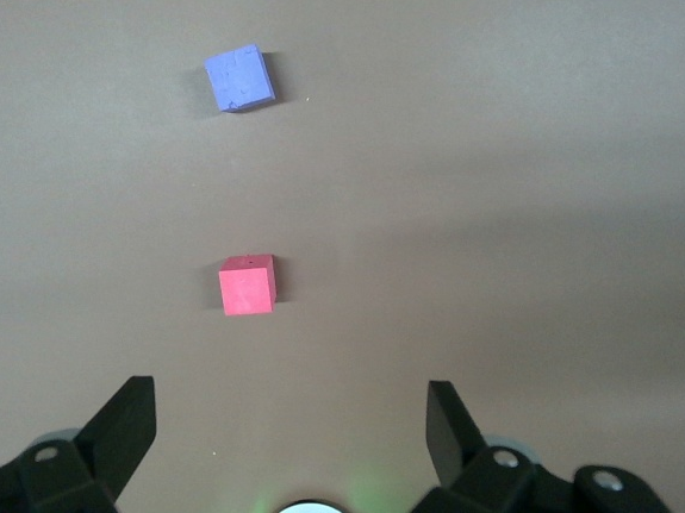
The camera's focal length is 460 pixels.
1. Sideways bump of the red-pink cube at pixel (247, 275) with the gripper: trailing edge is left or right, camera view?
Right.
2. If you had to nudge the small foam-like cube at pixel (241, 85) into the gripper's reach, which direction, left or right, in the camera frame would you nudge it?
Right.
